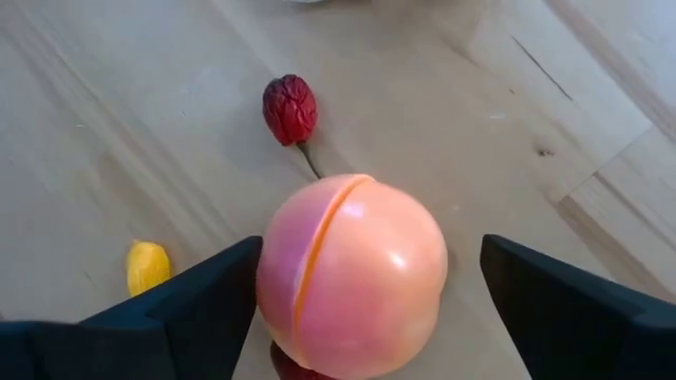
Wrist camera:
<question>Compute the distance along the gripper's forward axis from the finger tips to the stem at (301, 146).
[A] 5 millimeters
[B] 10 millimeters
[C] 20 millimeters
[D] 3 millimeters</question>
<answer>[C]</answer>
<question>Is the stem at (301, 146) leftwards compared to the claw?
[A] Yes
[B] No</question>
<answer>[A]</answer>
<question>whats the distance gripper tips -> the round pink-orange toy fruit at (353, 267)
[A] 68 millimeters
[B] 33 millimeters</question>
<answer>[B]</answer>
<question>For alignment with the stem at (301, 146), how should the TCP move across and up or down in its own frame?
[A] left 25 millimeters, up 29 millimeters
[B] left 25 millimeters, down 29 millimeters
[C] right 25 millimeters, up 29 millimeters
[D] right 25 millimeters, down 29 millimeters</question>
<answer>[A]</answer>
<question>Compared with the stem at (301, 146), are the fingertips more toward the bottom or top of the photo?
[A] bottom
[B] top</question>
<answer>[A]</answer>
